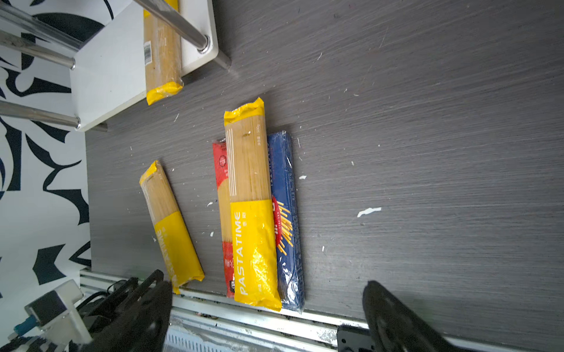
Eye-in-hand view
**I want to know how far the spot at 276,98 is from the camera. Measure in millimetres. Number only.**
370

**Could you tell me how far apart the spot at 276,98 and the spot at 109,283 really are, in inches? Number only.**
27.7

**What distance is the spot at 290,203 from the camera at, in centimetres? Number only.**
32.3

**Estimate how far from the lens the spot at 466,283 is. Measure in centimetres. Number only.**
25.1

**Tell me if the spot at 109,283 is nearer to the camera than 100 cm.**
yes

